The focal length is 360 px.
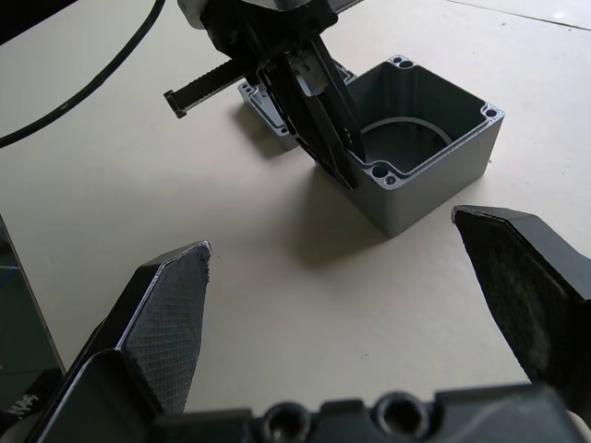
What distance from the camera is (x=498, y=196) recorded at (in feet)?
0.659

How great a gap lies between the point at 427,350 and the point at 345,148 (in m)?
0.105

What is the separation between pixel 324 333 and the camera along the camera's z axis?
176mm

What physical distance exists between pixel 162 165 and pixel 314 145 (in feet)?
0.461

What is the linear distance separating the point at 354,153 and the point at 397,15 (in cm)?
22.4

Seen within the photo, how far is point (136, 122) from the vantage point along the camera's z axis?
0.309 m

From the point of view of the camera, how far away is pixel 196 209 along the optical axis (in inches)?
9.33

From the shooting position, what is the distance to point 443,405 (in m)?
0.049

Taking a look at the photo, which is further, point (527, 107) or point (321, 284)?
point (527, 107)

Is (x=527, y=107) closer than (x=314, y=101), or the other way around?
(x=314, y=101)

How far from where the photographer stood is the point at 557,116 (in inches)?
8.93

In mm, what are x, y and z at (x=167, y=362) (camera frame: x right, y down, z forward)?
(-26, 29, 72)

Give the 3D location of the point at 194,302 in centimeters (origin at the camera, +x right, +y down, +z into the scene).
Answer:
(-2.6, 2.1, 9.1)

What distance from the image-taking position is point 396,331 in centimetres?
17.0

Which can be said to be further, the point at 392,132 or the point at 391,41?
the point at 391,41

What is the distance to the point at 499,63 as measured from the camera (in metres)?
0.267

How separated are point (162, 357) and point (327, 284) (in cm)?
12.6
